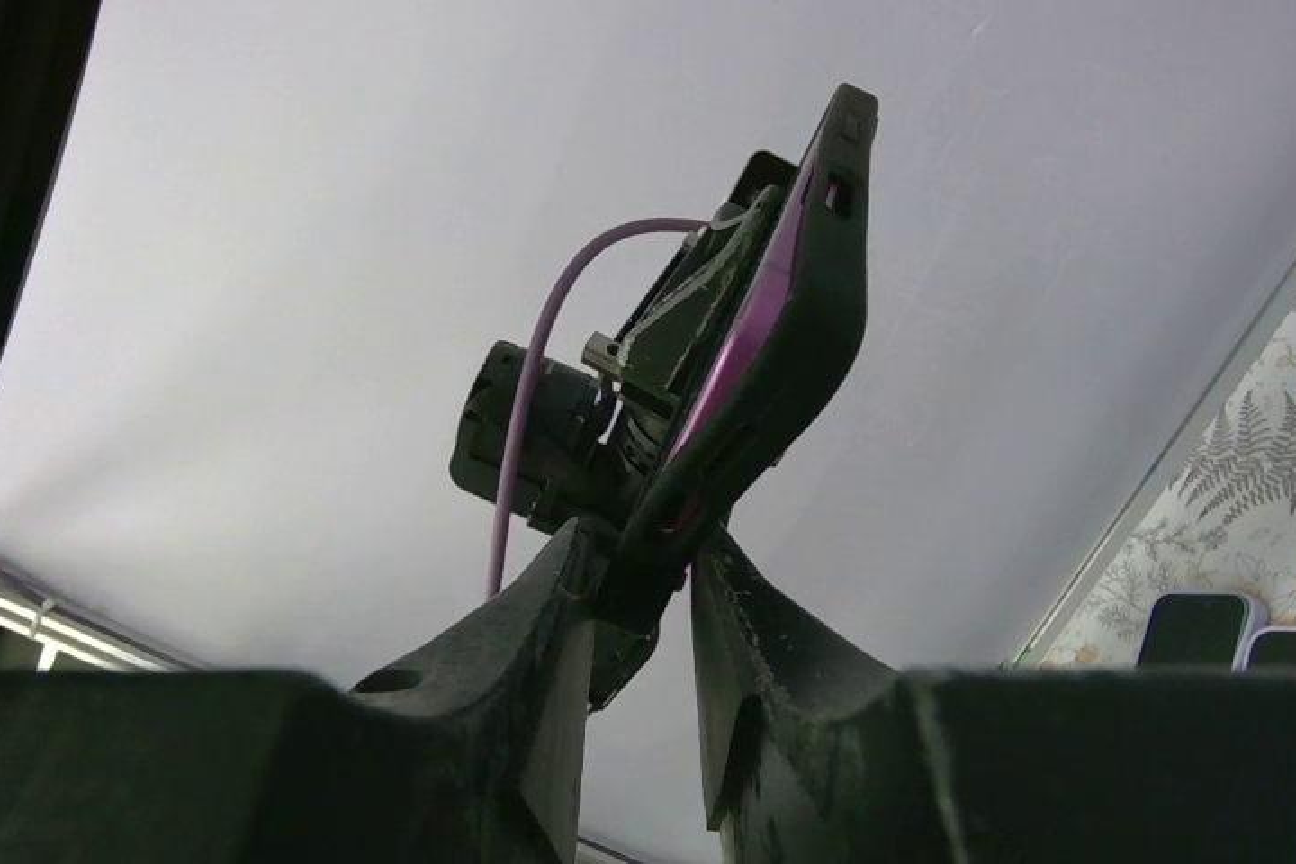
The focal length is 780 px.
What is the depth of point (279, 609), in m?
0.755
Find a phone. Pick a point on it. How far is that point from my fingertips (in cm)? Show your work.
Where the fingertips would meet: at (642, 536), depth ≈ 14.9 cm
Phone: at (1203, 621), depth ≈ 47.7 cm
Ahead = object depth - fingertip depth = 47.7 - 14.9 = 32.8 cm
Right of the fingertips ≈ 34.6 cm
Down from the fingertips ≈ 9.4 cm
Total distance = √(ahead² + right² + down²) = √(32.8² + 34.6² + 9.4²) = 48.6 cm
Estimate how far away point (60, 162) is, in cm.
65.8
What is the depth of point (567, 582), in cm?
11.1
